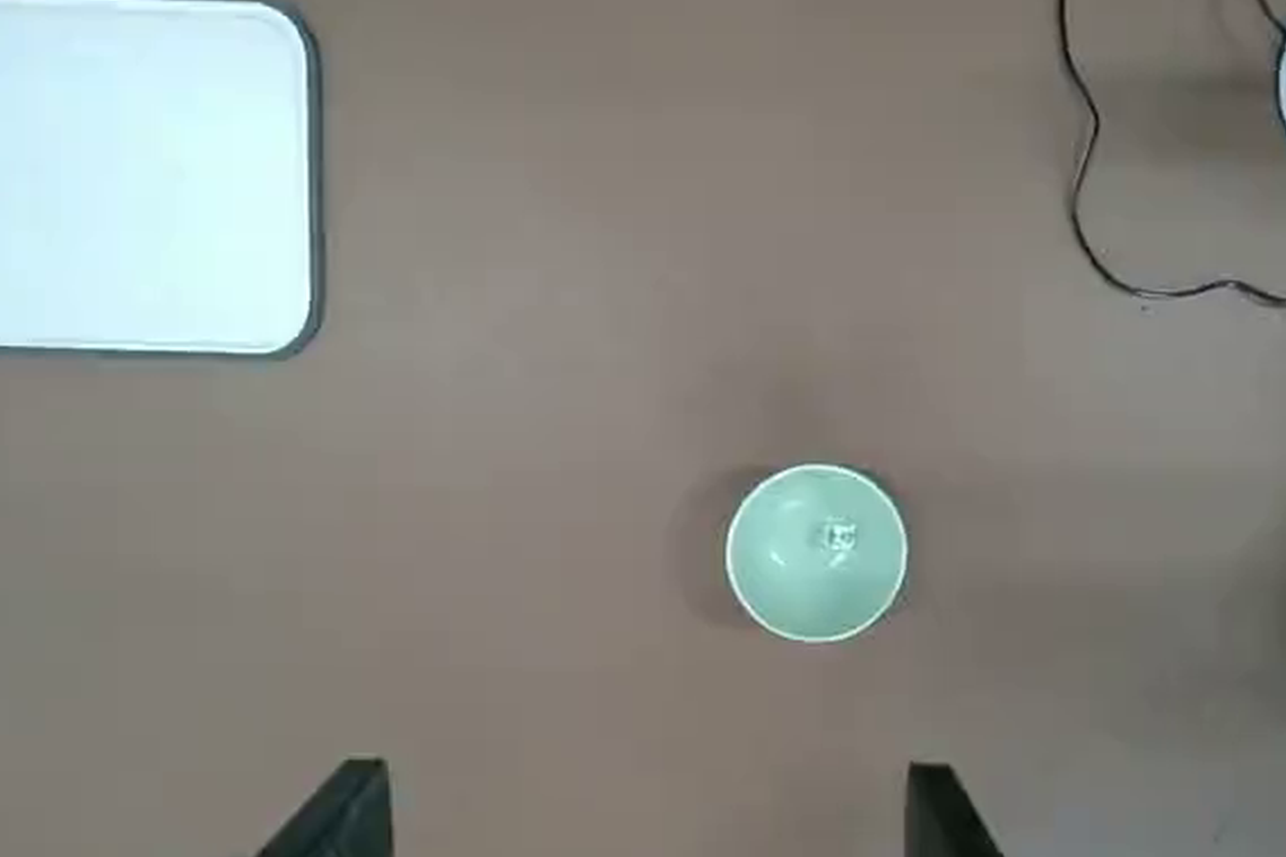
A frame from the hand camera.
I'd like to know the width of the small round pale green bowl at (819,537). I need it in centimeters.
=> My estimate is 12 cm.
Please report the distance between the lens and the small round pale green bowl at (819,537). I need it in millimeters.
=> Close to 628 mm.
